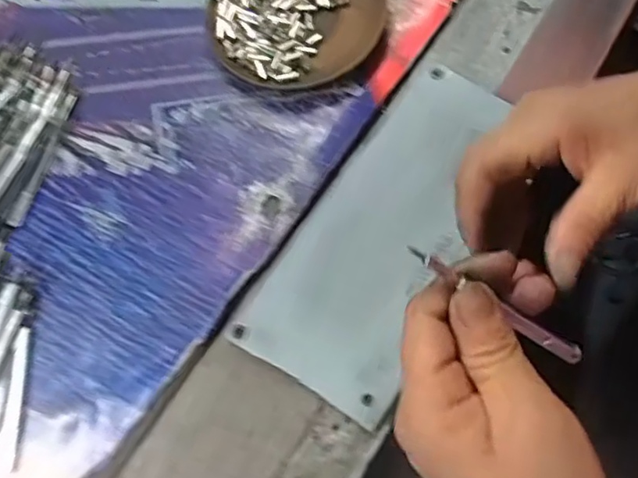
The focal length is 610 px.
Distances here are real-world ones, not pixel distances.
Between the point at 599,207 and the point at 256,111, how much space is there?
0.227m

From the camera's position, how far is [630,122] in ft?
0.792

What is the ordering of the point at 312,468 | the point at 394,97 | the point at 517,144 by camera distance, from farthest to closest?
the point at 394,97 → the point at 312,468 → the point at 517,144

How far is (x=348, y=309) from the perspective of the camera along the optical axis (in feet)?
1.116

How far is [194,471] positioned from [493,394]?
0.585 feet

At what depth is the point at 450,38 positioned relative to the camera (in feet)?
1.252

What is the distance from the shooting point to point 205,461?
34.3 cm

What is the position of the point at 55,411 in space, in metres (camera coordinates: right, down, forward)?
(-0.129, 0.084, 0.363)

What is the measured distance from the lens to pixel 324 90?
1.267ft

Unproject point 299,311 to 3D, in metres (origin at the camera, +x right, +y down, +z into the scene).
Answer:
(-0.007, 0.036, 0.345)

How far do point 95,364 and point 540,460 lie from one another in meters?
0.245

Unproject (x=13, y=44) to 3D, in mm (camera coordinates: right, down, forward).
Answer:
(-192, -129, 423)

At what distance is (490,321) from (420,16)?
0.239 metres

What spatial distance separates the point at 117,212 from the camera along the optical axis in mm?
388

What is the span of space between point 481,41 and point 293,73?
0.411ft

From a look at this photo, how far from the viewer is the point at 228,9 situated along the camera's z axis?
0.393 metres

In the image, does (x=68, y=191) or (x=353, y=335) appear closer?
(x=353, y=335)

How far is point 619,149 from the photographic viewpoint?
24.3 cm

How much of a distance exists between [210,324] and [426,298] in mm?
154

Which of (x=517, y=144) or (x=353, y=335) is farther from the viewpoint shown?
(x=353, y=335)

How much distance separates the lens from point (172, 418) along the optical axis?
349mm

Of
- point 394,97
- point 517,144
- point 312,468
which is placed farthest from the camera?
point 394,97

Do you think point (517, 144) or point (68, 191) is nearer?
point (517, 144)
